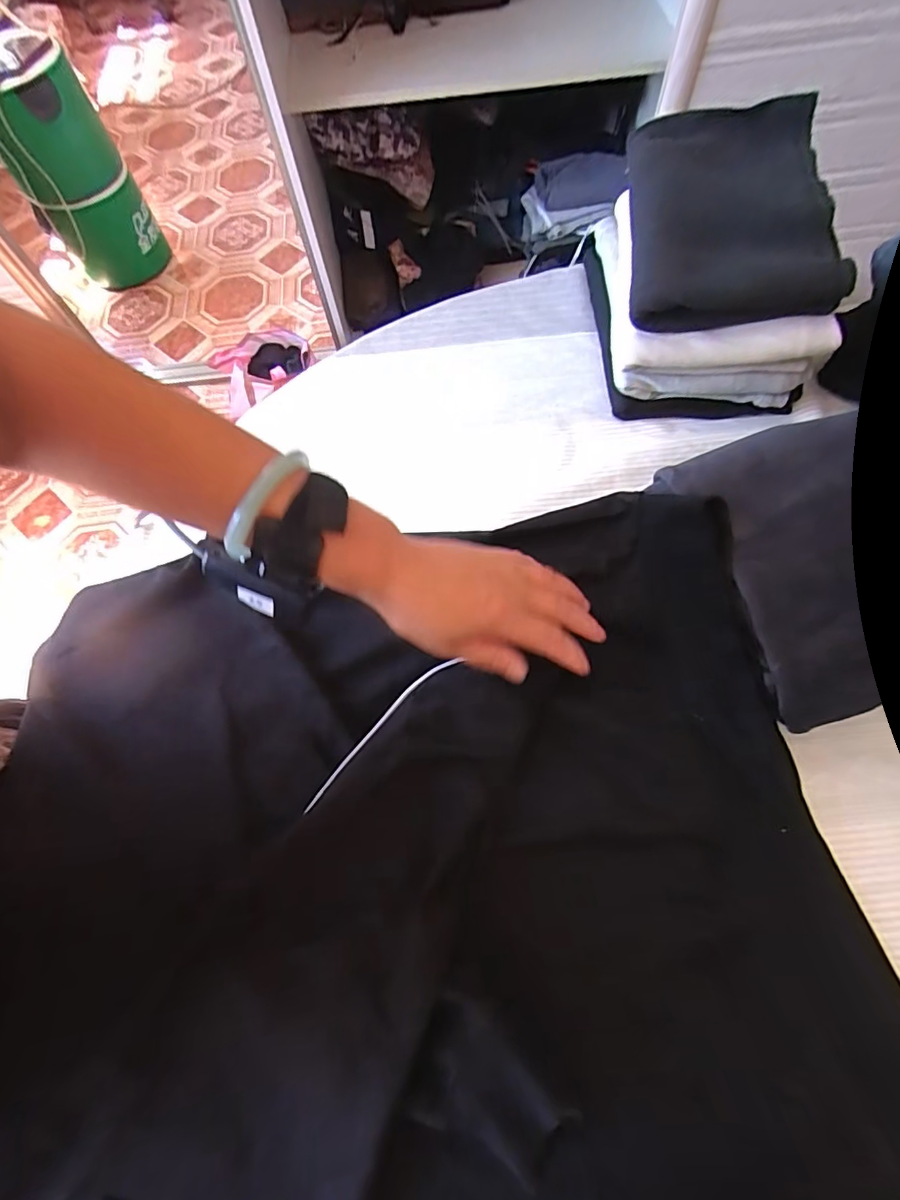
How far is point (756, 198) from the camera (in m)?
0.380
